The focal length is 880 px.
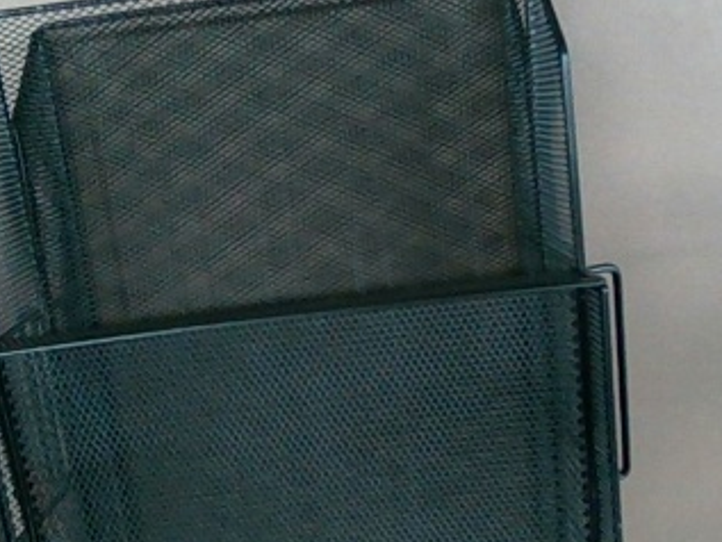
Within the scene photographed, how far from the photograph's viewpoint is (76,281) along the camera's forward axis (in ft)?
1.53

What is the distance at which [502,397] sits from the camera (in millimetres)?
478

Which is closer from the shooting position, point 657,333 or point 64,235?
point 64,235

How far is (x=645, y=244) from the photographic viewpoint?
0.48 m

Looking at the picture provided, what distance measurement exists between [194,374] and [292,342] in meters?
0.06

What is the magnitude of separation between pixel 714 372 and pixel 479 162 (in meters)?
0.18

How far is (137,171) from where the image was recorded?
462 mm

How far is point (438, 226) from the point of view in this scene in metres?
0.47

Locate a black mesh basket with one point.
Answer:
[274,326]

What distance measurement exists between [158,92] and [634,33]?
24.7cm

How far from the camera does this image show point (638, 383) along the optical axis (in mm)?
493

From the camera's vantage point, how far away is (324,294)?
480 millimetres

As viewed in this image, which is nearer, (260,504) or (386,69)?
(386,69)

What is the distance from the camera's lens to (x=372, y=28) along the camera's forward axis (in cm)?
45.1

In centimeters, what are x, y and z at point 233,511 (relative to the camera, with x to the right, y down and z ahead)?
(-7.2, 13.5, 48.7)

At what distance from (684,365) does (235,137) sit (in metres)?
0.27

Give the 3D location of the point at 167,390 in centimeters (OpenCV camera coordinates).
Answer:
(-10.5, 6.5, 47.2)
